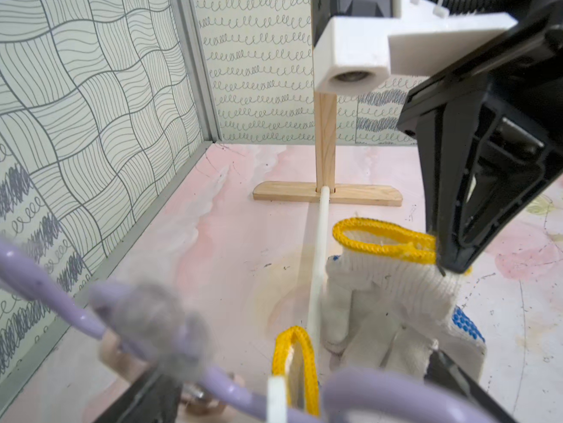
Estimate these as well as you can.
Looking at the image, is the white rod @ (317, 257) situated on the gripper's left or right? Format: JSON Answer: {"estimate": "right"}
Along the gripper's pointing direction, how far is the fingertip plane from the white rod @ (317, 257), in centimeters? Format: JSON Answer: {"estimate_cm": 21.8}
